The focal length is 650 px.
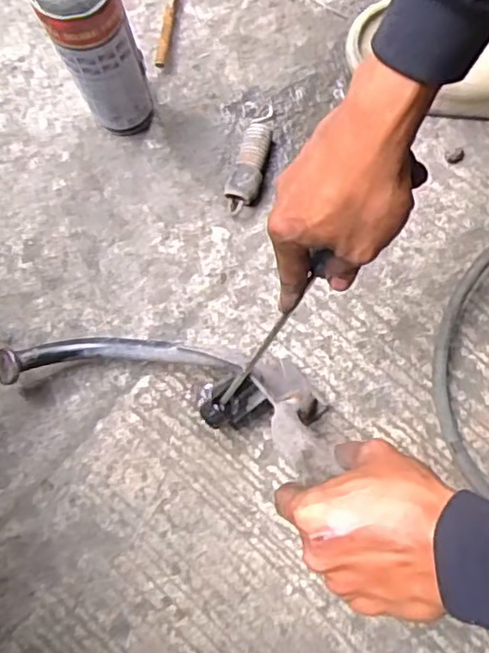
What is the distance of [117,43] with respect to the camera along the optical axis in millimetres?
521

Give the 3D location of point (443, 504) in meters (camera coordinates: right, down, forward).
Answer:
(0.109, 0.097, 0.358)

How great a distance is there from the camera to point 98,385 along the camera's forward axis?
2.055 ft

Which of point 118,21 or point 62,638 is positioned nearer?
point 118,21

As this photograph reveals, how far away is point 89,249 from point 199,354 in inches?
6.81

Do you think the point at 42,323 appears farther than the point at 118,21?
Yes

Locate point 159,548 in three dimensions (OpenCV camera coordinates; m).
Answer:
(-0.076, 0.197, 0.600)

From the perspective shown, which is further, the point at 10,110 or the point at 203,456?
the point at 10,110

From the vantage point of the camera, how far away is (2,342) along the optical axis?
0.643m

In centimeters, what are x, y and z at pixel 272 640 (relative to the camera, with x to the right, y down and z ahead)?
(2.5, 27.1, 58.4)

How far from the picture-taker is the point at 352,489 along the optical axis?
38.1 centimetres

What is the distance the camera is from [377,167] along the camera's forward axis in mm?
326

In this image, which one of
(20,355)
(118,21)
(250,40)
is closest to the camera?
(118,21)

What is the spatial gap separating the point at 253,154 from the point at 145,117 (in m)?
0.119

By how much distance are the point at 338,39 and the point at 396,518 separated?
0.507 metres

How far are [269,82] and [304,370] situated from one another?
30.2 centimetres

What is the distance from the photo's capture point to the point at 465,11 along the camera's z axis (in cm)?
26.8

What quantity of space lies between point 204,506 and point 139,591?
0.091m

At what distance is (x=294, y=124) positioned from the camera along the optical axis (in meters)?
0.651

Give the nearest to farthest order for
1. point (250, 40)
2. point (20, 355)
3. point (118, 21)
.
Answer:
1. point (118, 21)
2. point (20, 355)
3. point (250, 40)

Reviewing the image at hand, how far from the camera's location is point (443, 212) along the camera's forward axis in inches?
24.58

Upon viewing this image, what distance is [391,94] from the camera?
0.302 m

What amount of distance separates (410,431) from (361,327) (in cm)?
10.5
